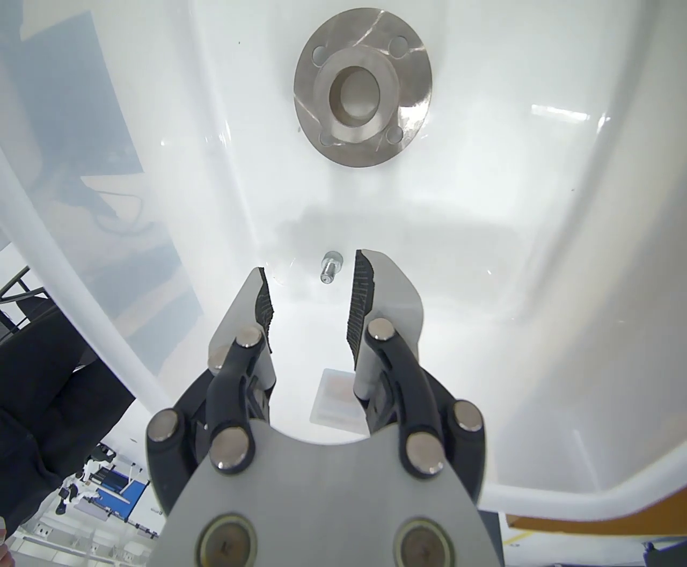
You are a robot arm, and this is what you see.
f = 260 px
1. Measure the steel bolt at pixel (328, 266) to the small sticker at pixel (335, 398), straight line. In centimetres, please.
about 7.5 cm
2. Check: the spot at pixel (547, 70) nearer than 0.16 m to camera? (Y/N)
Y
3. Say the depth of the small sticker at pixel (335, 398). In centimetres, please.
about 13.6 cm
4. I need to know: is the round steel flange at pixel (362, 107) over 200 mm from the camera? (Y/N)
N
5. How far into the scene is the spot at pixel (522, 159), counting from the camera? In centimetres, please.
about 10.9 cm
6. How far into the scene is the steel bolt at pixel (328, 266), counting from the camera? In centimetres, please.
about 16.1 cm
